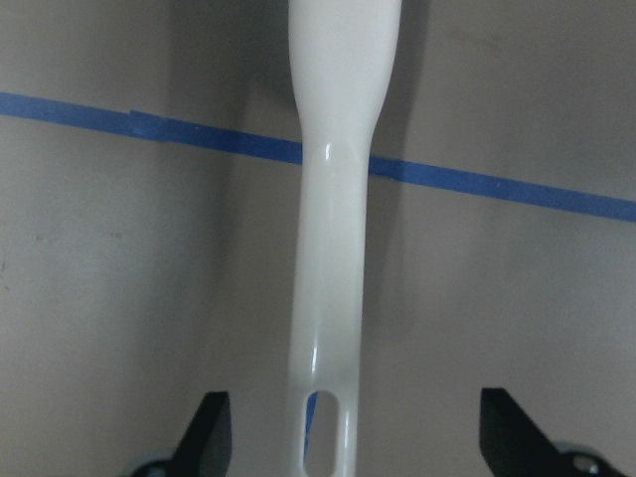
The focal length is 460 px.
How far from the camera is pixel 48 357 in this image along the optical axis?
229 millimetres

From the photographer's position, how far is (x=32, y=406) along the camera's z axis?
0.765 feet

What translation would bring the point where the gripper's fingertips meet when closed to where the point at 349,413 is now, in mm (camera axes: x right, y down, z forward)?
(-2, 3, 0)

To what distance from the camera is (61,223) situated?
0.216 meters

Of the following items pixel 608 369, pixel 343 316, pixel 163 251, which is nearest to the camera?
pixel 343 316

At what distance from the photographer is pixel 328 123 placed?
0.153m

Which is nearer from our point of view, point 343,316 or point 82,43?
point 343,316

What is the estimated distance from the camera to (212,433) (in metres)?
0.125

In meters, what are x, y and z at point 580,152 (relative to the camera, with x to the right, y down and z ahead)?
(0.123, -0.041, 0.217)

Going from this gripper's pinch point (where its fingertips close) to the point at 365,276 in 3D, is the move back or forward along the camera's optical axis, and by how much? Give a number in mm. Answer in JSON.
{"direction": "forward", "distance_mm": 65}

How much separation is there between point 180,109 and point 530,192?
16.7 centimetres

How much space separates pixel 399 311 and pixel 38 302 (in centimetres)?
17.7

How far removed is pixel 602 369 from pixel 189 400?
0.706ft

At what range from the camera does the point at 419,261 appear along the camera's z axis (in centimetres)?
22.5

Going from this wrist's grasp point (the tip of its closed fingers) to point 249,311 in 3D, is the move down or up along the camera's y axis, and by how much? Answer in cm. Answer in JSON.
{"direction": "up", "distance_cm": 2.3}

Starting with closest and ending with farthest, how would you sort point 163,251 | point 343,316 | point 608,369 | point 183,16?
1. point 343,316
2. point 183,16
3. point 163,251
4. point 608,369

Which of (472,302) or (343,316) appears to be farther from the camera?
(472,302)

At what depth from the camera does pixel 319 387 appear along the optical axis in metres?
0.154

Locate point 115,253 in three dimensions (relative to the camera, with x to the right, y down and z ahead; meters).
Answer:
(-0.097, 0.007, 0.220)

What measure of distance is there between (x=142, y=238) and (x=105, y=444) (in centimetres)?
11.3

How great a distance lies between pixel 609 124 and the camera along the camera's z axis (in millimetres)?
215

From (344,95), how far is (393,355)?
13.7cm

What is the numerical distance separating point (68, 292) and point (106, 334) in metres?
0.027

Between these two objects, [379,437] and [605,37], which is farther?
[379,437]

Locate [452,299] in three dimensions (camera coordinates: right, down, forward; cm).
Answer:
(6.6, 3.0, 22.9)

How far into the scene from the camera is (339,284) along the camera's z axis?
151 mm

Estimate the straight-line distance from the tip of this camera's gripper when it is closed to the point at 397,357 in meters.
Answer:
0.079
